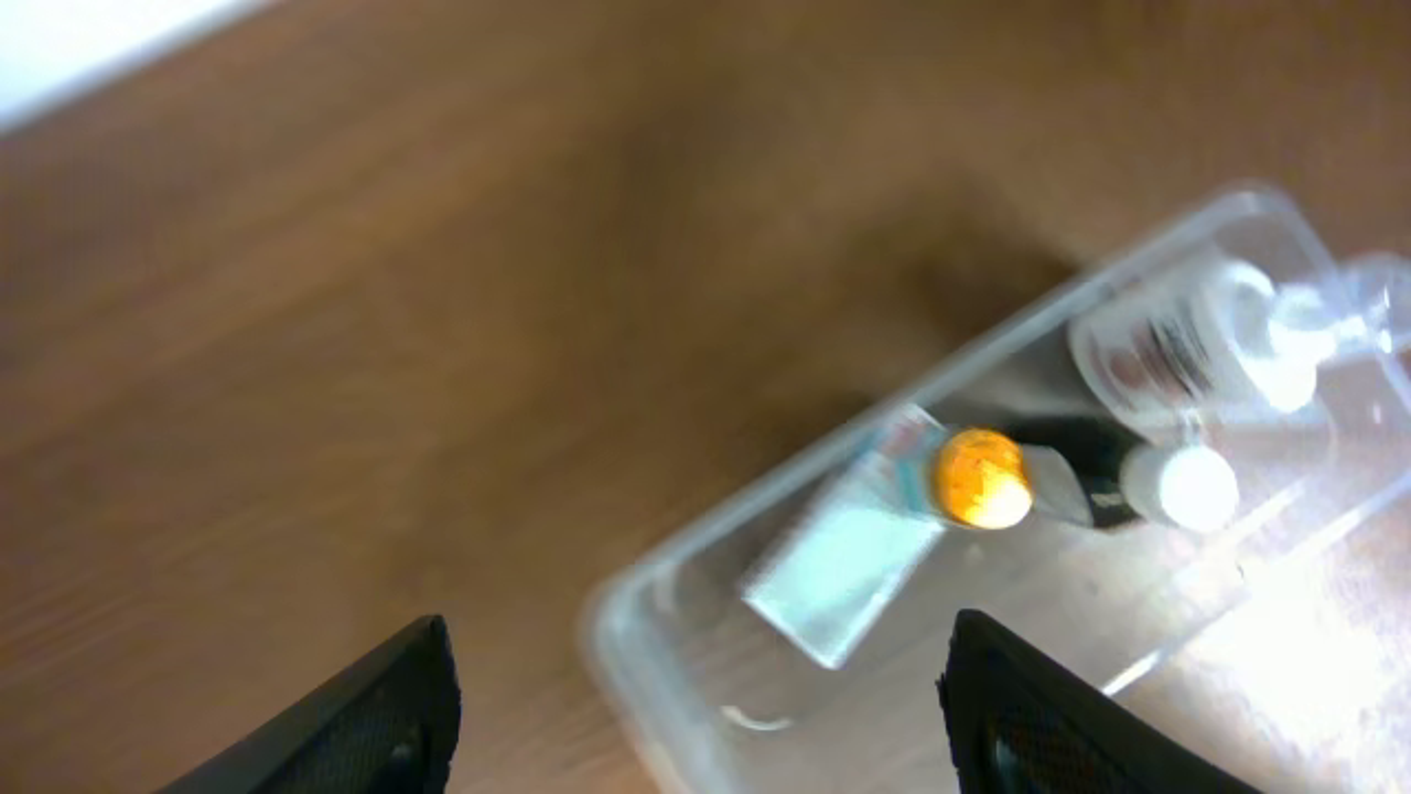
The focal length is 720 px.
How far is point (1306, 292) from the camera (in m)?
0.247
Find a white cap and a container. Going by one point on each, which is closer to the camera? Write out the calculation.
White cap: pixel (1178, 477), depth ≈ 25.1 cm
Container: pixel (1173, 614), depth ≈ 36.7 cm
Comparison: 25.1 < 36.7
Answer: white cap
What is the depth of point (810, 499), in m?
0.362
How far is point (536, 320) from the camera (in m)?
0.365
